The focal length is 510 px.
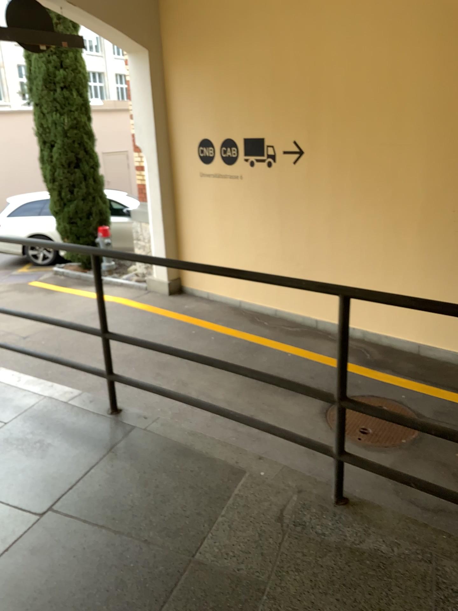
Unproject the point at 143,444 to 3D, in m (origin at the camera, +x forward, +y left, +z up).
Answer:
(2.54, 0.42, -0.72)

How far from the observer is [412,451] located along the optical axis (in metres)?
3.86

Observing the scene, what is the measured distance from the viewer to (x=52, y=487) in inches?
89.4

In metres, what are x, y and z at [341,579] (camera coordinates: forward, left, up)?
(1.76, -0.39, -0.97)

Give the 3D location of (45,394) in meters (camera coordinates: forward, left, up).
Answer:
(3.08, 1.10, -0.57)

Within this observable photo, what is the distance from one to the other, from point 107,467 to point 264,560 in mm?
889

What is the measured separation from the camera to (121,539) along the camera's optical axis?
1966 millimetres

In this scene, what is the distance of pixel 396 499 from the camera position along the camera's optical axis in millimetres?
3199

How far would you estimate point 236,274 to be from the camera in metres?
2.24

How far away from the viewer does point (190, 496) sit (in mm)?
2178

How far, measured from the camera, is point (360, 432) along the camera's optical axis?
4012mm

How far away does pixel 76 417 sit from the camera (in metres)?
2.81

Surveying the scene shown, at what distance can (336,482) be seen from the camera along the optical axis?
208 cm

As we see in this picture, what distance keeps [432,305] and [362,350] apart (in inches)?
129

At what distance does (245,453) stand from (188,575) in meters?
0.75

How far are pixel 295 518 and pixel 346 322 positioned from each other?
832mm

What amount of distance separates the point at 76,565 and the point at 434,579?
1263 millimetres
